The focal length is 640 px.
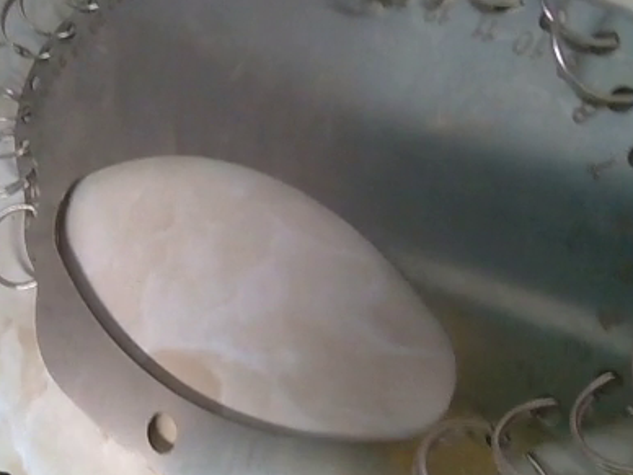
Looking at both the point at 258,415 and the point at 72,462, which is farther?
the point at 72,462

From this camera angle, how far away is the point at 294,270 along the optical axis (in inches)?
5.14

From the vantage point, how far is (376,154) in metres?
0.12

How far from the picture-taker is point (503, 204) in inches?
4.31

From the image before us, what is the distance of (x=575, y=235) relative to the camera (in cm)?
10.3

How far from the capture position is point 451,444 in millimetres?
108

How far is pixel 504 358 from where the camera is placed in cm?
10.6

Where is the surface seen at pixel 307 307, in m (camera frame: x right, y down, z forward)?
(-0.002, 0.014, 0.128)

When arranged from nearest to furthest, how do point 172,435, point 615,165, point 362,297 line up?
1. point 615,165
2. point 362,297
3. point 172,435

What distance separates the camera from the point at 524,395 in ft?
0.34

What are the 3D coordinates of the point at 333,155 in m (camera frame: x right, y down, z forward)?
(0.003, -0.016, 0.129)

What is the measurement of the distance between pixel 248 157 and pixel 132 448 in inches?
2.87

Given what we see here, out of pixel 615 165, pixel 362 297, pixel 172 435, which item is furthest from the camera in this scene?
pixel 172 435

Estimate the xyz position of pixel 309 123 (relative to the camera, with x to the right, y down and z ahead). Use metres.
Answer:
(-0.002, -0.023, 0.133)

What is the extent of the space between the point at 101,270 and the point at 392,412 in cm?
8.6

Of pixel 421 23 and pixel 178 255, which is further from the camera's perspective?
pixel 178 255

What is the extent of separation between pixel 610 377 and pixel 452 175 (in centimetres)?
4.2

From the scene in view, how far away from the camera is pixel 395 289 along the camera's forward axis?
11.8 centimetres

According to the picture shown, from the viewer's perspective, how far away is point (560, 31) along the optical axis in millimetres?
108

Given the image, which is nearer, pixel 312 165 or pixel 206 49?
pixel 312 165

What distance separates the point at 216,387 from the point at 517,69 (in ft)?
0.29

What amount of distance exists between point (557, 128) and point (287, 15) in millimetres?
64

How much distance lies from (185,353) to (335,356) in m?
0.04
